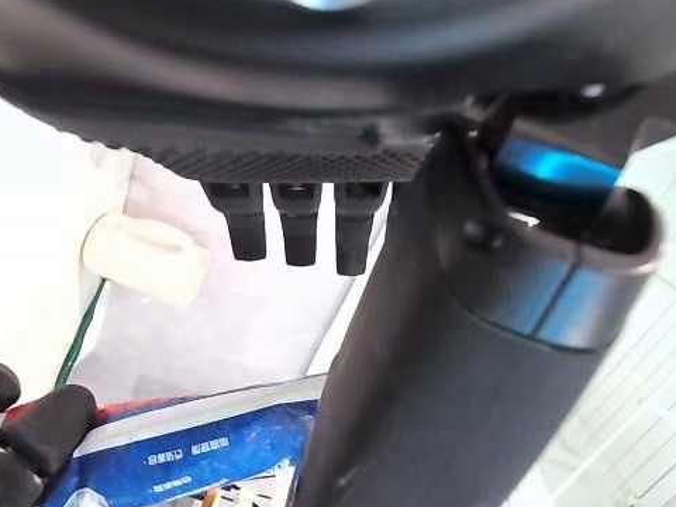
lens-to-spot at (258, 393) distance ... 0.140 m
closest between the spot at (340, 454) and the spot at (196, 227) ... The spot at (340, 454)
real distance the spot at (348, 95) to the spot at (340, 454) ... 0.050 m
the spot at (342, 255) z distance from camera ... 0.159 m
